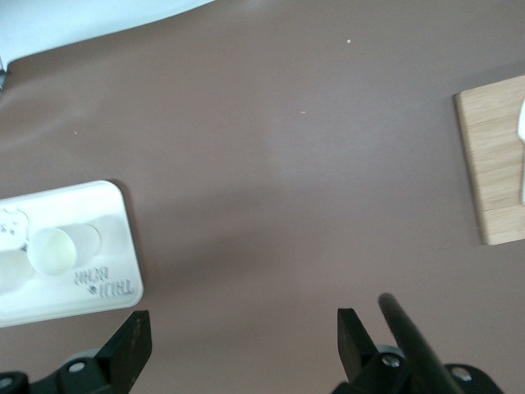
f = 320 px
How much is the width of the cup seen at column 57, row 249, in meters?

0.068 m

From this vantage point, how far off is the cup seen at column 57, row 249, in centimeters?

47.2 cm

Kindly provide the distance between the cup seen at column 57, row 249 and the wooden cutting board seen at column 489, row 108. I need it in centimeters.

67.6 cm

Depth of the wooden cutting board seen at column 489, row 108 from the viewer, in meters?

0.464 m

